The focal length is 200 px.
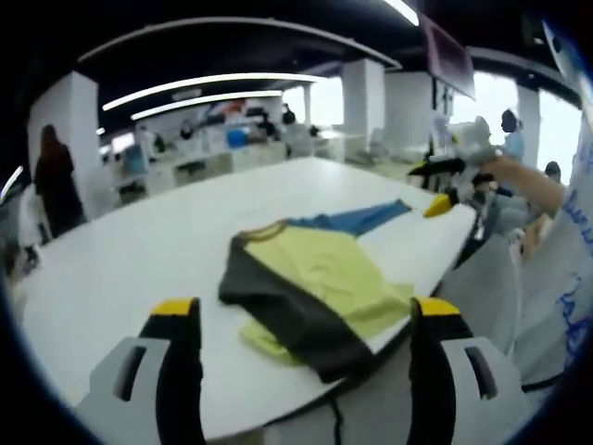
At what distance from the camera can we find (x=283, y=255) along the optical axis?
0.445 metres

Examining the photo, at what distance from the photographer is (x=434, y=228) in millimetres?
513

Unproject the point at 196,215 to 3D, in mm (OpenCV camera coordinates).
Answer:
(-398, -6, 659)

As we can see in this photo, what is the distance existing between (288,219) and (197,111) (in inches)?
240.54

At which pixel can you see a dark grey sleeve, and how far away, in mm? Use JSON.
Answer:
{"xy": [278, 314], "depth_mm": 282}

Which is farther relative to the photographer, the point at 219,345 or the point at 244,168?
the point at 244,168

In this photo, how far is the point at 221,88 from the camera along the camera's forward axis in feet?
15.231

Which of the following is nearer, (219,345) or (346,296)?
(219,345)

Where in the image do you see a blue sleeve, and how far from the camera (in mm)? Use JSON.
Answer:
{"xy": [357, 219], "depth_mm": 584}

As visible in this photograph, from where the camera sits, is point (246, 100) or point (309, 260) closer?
point (309, 260)

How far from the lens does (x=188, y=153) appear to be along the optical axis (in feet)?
6.706

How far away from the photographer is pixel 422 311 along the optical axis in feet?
0.269

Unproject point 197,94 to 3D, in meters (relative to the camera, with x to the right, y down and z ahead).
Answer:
(-3.193, -3.700, 4.459)

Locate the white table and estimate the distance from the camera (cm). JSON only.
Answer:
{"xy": [139, 250], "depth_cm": 45.4}

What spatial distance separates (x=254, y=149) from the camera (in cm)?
244.3

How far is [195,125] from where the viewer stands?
4.869 metres

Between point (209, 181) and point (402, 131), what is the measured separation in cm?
483.4

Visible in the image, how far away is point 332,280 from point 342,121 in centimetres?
498.1

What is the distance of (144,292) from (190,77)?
17.347ft

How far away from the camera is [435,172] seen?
12.74 inches
